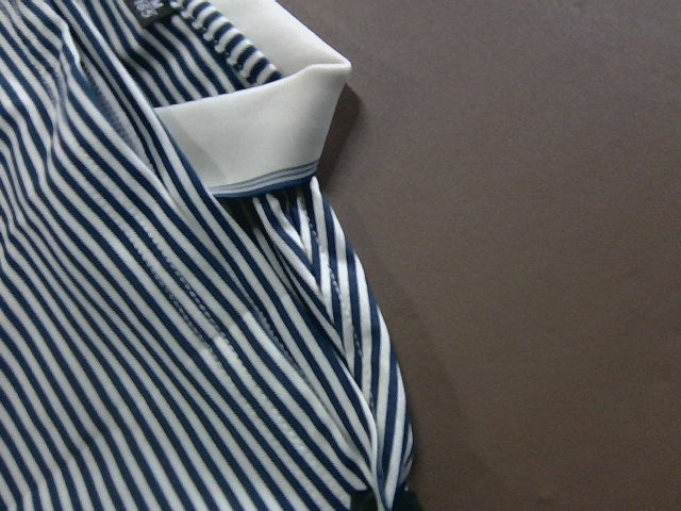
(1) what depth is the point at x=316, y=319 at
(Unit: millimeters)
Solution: 158 mm
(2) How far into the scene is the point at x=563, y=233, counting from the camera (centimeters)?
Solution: 16.0 cm
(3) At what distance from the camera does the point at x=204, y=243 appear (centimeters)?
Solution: 16.6 cm
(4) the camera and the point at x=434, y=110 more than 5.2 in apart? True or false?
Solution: true
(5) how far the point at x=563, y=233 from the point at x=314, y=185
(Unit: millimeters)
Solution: 84 mm
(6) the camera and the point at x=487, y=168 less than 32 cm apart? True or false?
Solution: true
